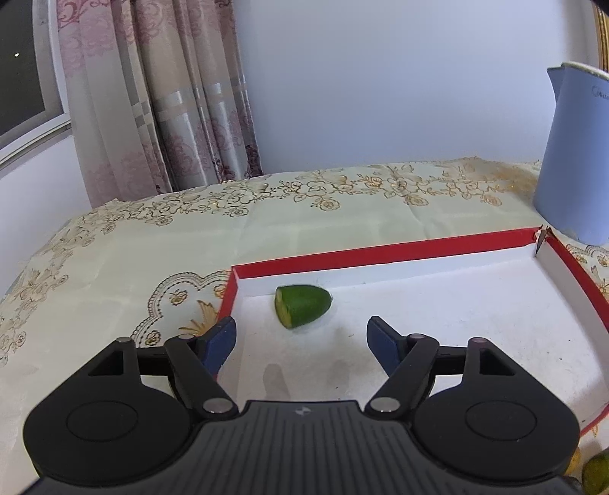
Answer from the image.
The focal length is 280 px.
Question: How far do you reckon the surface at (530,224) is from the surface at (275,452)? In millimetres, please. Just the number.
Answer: 387

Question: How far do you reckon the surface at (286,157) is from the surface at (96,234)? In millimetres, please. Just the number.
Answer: 872

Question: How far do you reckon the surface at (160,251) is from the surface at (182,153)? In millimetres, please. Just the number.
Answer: 498

